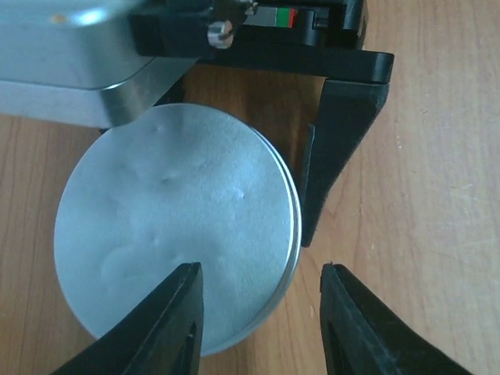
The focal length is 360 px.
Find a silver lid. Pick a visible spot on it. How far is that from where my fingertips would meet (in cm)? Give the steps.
Where the fingertips would meet: pixel (263, 286), depth ≈ 9.5 cm
Silver lid: pixel (184, 184), depth ≈ 11.1 cm
Forward = object depth - fingertip depth = 11.1 - 9.5 = 1.6 cm
Right of the fingertips ≈ -2.4 cm
Down from the fingertips ≈ -2.6 cm
Total distance = sqrt(forward^2 + right^2 + down^2) = sqrt(1.6^2 + (-2.4)^2 + (-2.6)^2) = 3.9 cm
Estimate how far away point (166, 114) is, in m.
0.115
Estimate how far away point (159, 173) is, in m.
0.113
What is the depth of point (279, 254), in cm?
10.3
